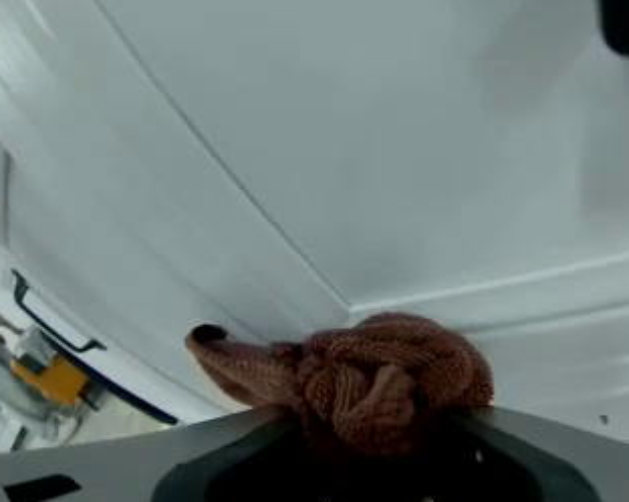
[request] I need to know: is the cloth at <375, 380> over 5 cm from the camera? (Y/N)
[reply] Y
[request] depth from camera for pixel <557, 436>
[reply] 5.7 cm
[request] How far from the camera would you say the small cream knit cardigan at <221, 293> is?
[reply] no small cream knit cardigan in view
